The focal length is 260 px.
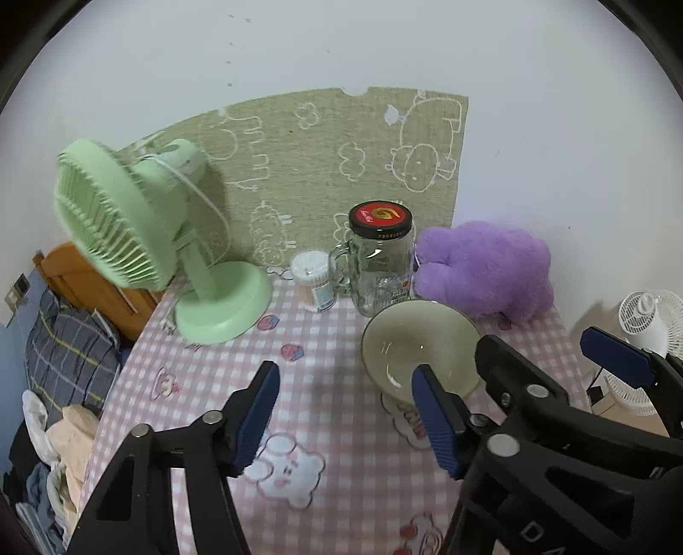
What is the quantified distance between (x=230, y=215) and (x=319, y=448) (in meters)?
0.364

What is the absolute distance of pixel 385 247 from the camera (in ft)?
0.897

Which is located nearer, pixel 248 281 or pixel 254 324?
pixel 254 324

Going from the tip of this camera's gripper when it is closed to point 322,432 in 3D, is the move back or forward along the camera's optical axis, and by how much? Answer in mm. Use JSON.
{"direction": "forward", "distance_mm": 122}

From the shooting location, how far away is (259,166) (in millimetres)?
326

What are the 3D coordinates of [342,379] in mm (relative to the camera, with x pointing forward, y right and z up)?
(297, -2, -95)

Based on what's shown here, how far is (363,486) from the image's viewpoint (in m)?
0.209

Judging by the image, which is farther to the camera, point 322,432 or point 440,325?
point 440,325

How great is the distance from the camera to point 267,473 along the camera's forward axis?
22.1cm

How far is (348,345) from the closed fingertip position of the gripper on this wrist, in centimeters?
20.0

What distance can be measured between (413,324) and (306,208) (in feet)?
0.747

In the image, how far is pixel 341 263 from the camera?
314mm

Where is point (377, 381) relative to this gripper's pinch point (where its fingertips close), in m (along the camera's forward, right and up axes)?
(0.093, 0.030, -0.039)

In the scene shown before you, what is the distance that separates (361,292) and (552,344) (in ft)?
0.977

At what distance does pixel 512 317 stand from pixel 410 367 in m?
0.180

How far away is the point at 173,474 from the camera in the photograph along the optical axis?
207 mm

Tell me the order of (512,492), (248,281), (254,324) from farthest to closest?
(248,281), (254,324), (512,492)

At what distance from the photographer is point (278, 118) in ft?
0.896

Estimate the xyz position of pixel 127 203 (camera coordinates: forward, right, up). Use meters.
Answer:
(0.146, -0.173, 0.076)

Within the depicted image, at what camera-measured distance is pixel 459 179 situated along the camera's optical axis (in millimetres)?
307

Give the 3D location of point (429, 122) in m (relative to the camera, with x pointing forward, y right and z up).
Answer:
(0.258, 0.105, 0.217)

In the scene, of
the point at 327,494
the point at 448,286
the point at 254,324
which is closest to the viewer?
the point at 327,494

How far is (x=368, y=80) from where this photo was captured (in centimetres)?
22.9

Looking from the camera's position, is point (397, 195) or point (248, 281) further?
point (248, 281)

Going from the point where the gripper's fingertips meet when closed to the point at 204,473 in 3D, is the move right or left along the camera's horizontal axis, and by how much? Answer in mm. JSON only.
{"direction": "left", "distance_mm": 36}

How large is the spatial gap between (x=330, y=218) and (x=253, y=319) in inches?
7.31

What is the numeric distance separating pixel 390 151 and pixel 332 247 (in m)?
0.179
